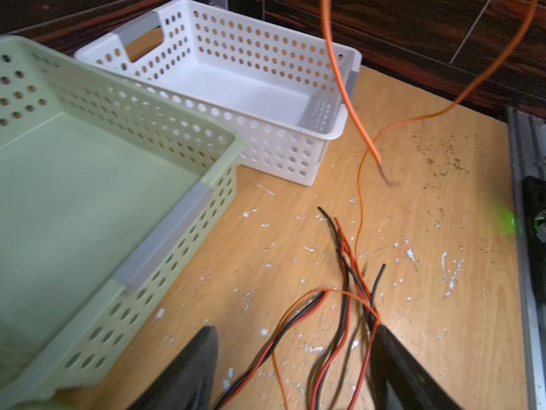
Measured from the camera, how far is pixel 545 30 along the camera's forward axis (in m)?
0.348

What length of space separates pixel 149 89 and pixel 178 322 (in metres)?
0.219

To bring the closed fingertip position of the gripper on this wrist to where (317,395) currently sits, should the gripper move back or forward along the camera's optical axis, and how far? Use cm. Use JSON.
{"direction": "forward", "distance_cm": 8.1}

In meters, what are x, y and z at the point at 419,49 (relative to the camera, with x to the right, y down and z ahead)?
(0.307, -0.303, 0.457)

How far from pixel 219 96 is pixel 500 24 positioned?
1.641 feet

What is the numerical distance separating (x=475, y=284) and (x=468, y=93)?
16.64 inches

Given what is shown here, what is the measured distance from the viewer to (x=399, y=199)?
11.45 inches

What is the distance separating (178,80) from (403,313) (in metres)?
0.438

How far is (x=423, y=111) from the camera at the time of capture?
0.409 meters

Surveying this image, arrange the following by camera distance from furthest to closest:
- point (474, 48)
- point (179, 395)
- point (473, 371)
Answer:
point (474, 48), point (473, 371), point (179, 395)

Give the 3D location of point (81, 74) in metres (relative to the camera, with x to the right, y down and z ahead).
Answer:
(-0.202, -0.129, 0.265)

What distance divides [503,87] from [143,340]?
27.11 inches

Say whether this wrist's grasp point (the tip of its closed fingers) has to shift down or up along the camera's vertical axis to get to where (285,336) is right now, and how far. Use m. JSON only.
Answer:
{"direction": "down", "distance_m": 0.056}

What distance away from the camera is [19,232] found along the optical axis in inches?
9.37

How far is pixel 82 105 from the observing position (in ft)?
0.997

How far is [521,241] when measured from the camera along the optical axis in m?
0.265

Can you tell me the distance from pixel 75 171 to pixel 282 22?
0.552 metres

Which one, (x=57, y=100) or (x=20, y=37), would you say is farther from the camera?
(x=57, y=100)

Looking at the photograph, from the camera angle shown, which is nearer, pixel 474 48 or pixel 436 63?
pixel 474 48

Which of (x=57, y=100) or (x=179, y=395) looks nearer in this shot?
(x=179, y=395)

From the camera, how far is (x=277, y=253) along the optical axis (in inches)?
9.53

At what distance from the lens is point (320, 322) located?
207mm

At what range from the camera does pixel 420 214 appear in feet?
0.918

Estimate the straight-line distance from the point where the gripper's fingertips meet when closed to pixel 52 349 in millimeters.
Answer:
116

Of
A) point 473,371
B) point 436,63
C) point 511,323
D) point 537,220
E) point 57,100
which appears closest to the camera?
point 473,371

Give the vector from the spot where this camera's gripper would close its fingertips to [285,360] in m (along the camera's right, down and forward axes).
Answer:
(0.004, 0.069, 0.097)

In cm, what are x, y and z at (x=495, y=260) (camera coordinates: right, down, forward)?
(26.5, 6.1, 24.9)
